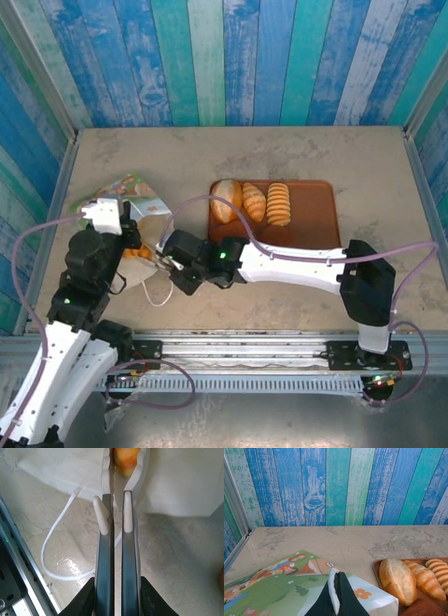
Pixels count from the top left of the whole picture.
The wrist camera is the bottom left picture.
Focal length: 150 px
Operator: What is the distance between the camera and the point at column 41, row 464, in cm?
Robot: 24.3
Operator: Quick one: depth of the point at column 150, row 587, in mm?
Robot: 75
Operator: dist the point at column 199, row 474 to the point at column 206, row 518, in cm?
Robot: 6.2
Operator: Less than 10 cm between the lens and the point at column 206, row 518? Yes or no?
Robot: No.
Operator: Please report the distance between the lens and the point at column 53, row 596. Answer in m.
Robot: 0.211
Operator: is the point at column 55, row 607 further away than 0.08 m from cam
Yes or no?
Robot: Yes.
